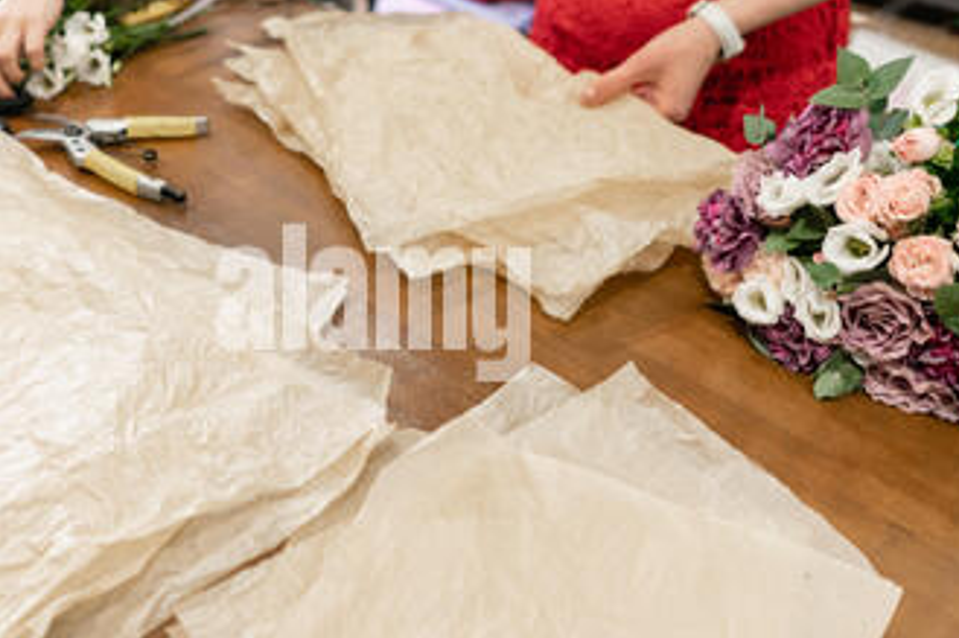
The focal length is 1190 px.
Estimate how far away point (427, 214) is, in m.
0.964
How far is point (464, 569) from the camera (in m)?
0.725
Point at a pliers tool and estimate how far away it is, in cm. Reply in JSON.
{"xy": [112, 135], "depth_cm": 107.9}
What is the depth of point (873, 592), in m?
0.725
